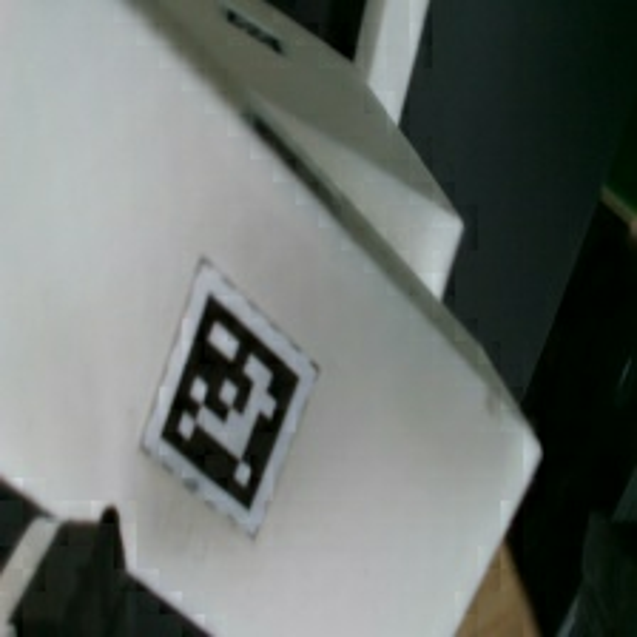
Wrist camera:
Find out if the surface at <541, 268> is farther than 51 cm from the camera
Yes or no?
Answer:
no
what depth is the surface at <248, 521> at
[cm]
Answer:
About 9.1 cm.
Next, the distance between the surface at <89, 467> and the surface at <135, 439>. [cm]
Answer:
I'd say 0.9 cm.
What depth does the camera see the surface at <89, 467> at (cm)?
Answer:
The surface at <89, 467> sits about 8.4 cm away.
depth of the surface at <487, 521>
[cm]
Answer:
9.8 cm, roughly.
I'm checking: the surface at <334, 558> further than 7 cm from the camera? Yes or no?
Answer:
yes
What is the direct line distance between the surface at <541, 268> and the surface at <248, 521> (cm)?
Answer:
Roughly 27.5 cm.
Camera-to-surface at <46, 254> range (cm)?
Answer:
About 7.5 cm.
